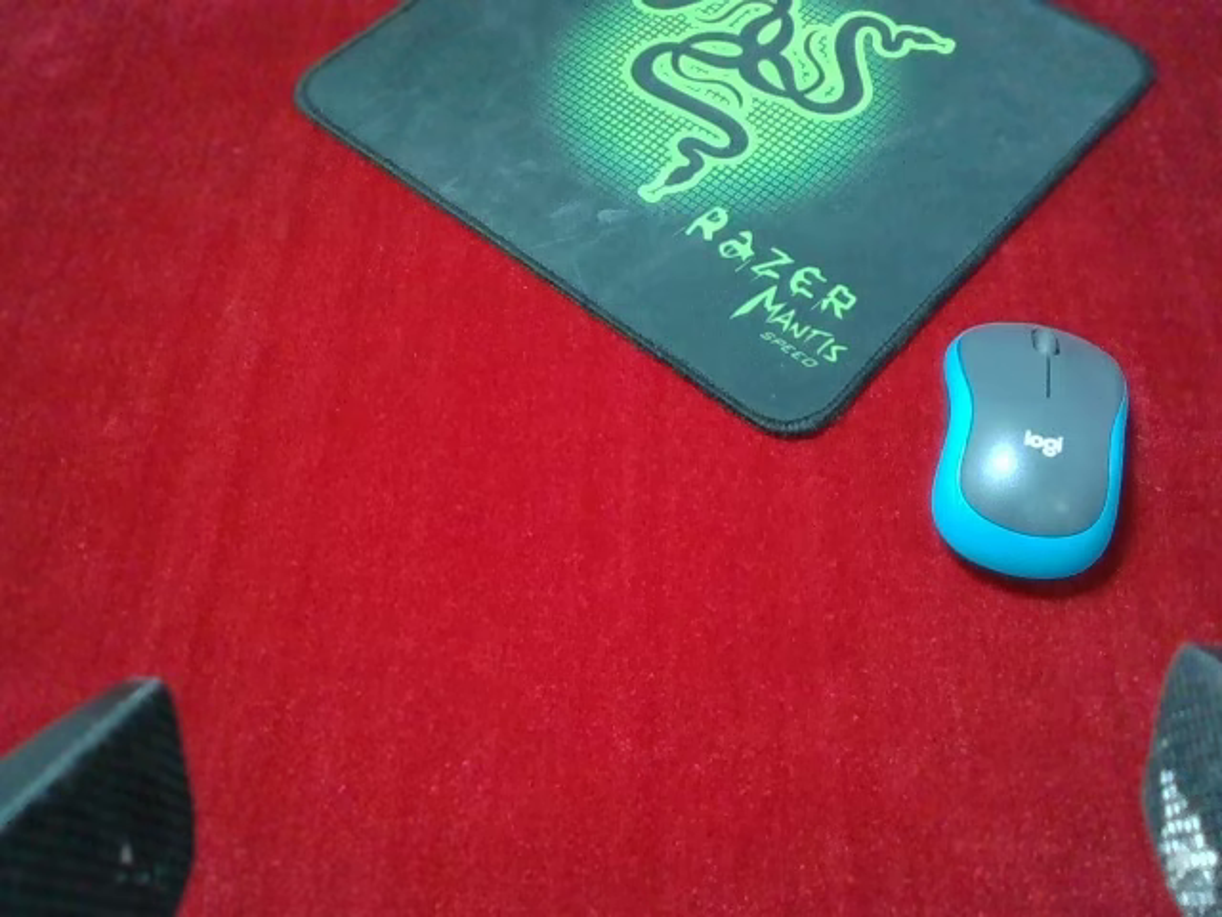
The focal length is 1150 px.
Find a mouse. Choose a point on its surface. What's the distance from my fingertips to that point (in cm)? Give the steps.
Where the fingertips would meet: pixel (654, 747), depth ≈ 12.4 cm
Mouse: pixel (1028, 472), depth ≈ 34.9 cm
Forward = object depth - fingertip depth = 34.9 - 12.4 = 22.5 cm
Right of the fingertips ≈ 11.8 cm
Down from the fingertips ≈ -2.8 cm
Distance = √(forward² + right² + down²) = √(22.5² + 11.8² + (-2.8)²) = 25.6 cm
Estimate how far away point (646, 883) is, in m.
0.328
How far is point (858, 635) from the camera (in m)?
0.362
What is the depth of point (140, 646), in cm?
36.9
